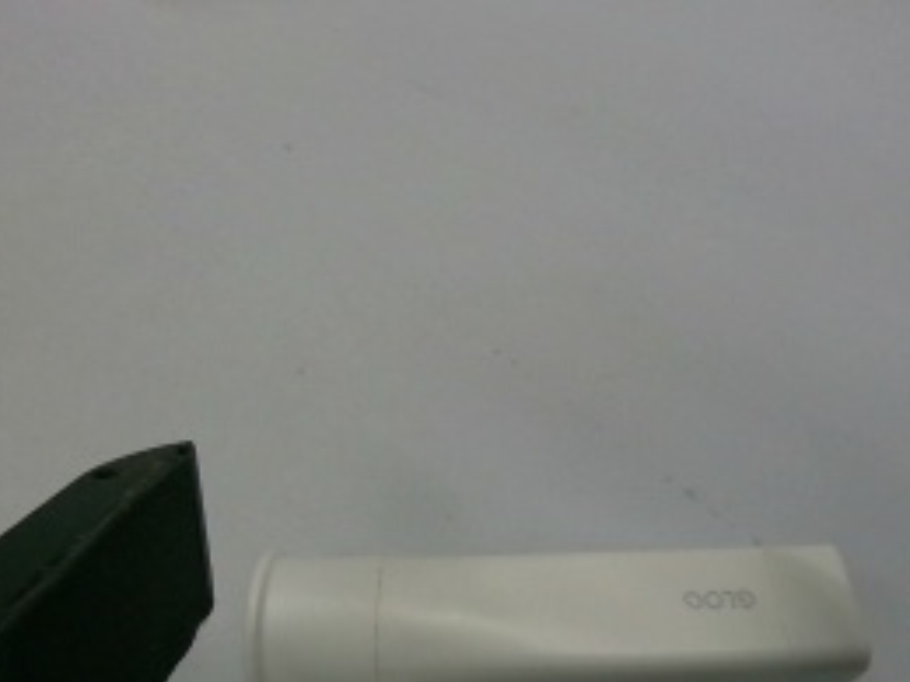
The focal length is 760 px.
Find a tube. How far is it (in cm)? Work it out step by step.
Position in the image: (551, 631)
Opposite edges: (248, 642), (861, 628)
Apparent size = √((861 − 248)² + (642 − 628)²) = 613 px
Physical size ≈ 8.7 cm
Depth = focal length × physical size / apparent size = 760 × 8.7 / 613 = 10.8 cm
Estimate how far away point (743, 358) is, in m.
0.16
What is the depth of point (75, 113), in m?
0.22
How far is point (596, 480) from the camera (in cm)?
14.5
